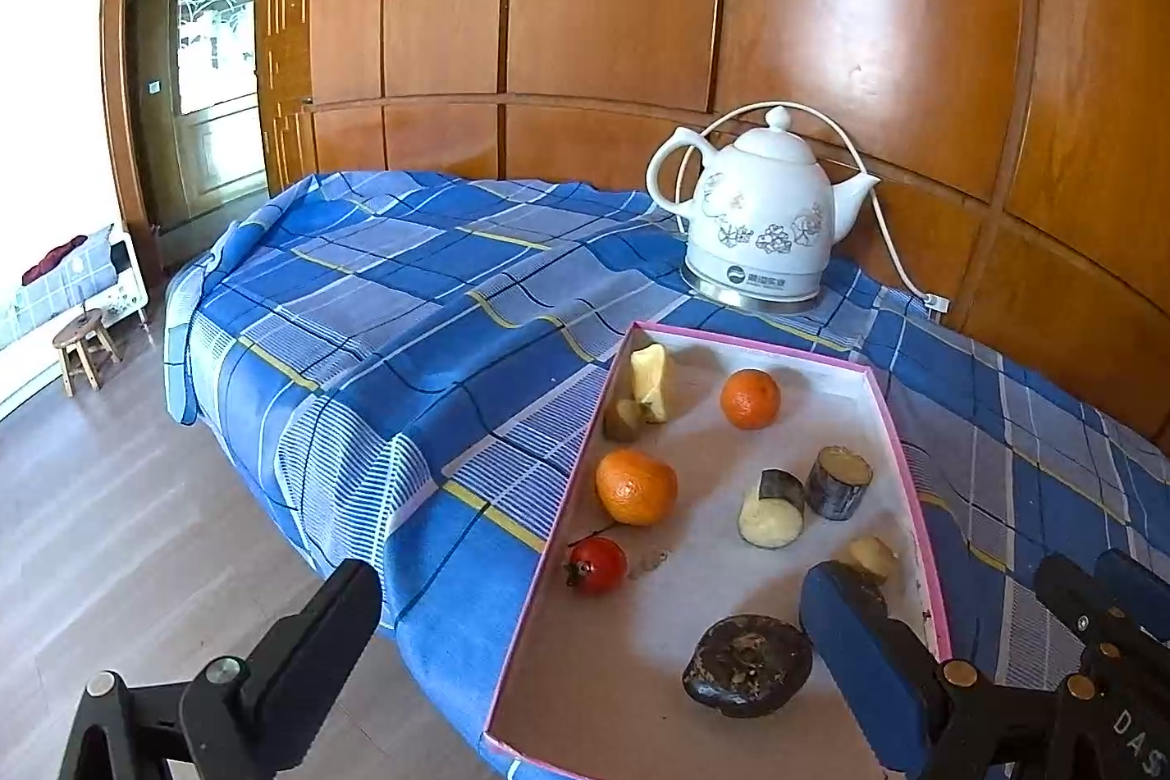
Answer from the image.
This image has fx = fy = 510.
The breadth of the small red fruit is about 1.1 inches.
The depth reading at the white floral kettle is 16.3 inches.
